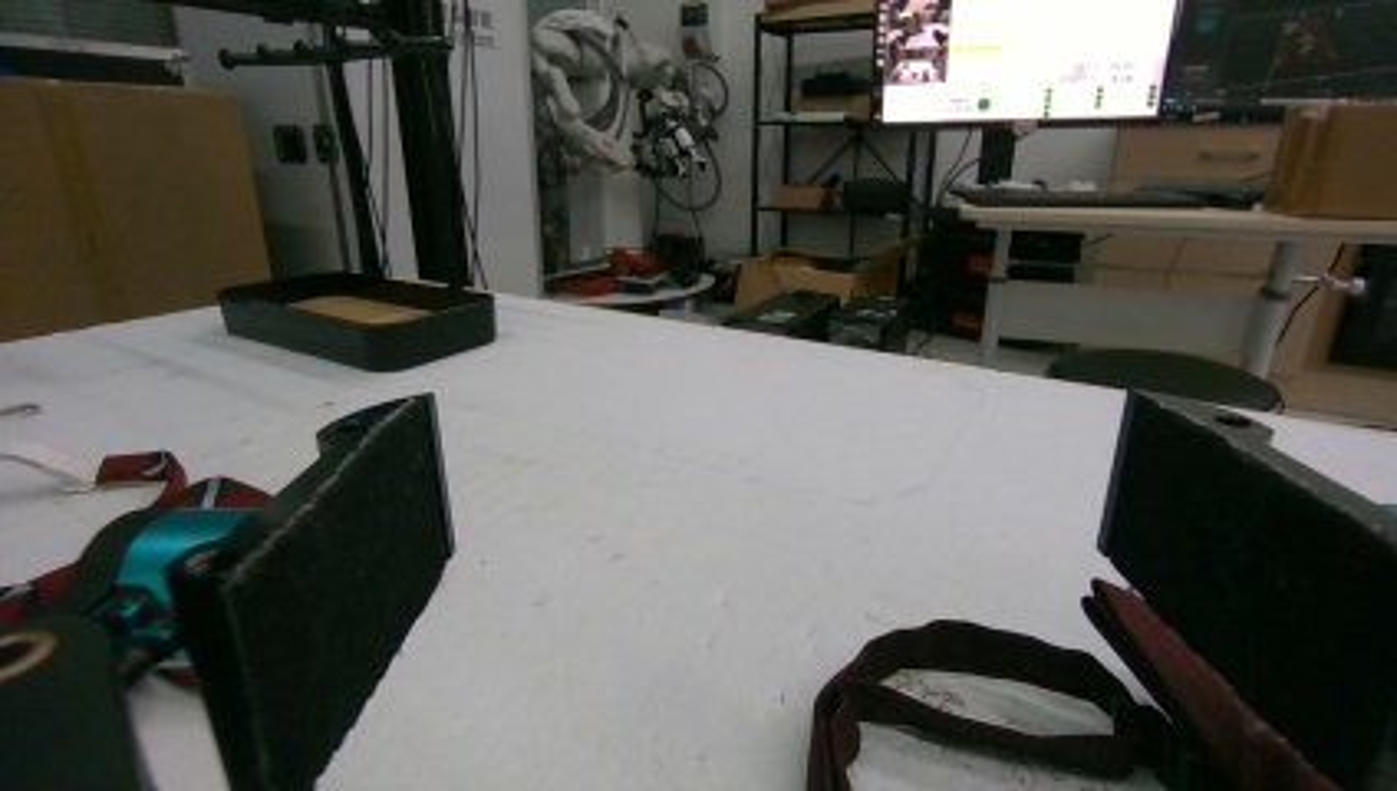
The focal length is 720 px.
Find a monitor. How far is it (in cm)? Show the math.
Location: (986, 60)
Endpoints: (874, 62), (1168, 62)
Size in the image = 1168 - 874 = 294 px
Actual size ≈ 59.3 cm
Distance = focal length * actual size / size in the image = 720 * 59.3 / 294 = 145.2 cm
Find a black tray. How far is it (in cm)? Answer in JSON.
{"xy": [304, 318], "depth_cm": 45.2}
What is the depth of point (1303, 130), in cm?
121.0
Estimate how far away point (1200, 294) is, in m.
1.643
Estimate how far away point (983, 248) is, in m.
2.676
